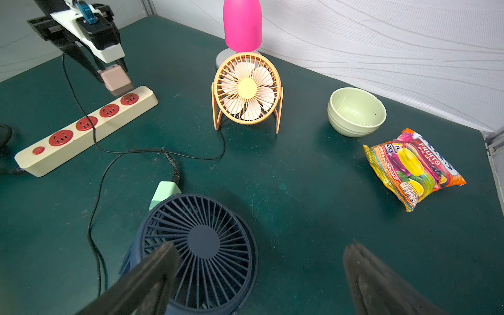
To bring the tool in line with the orange desk fan at pixel 247,90, nudge it left.
The distance separating the cream power strip at pixel 48,153 from the fingertips is 44.1 centimetres.
The forward offset of the orange desk fan at pixel 247,90 from the gripper's fingertips along the gripper's axis is 30.8 centimetres.
To line the gripper up with the orange desk fan at pixel 247,90 in its own frame, it must move 3.6 centimetres up.
